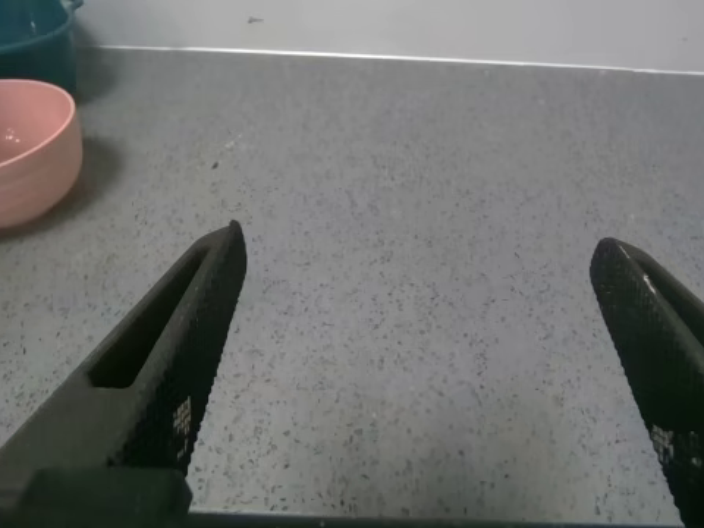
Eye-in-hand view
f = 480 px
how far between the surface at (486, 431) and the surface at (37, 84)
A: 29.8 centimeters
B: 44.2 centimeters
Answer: B: 44.2 centimeters
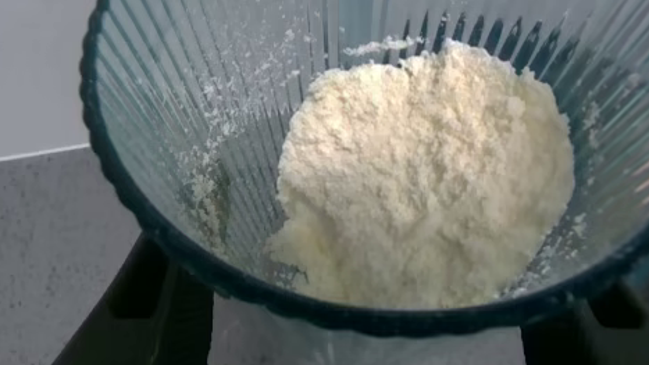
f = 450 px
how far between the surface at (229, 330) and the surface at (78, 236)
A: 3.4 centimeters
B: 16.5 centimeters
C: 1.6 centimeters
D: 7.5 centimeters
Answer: B: 16.5 centimeters
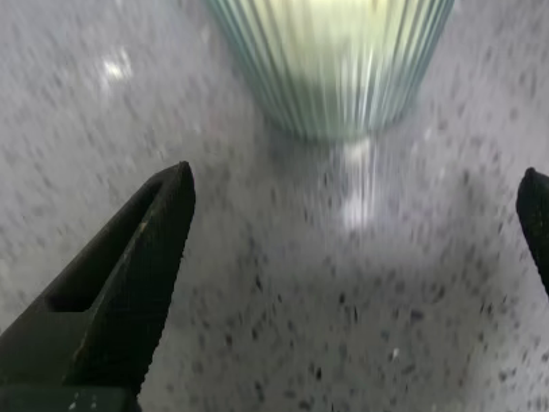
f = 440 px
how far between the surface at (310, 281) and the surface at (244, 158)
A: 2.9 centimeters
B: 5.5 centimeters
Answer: B: 5.5 centimeters
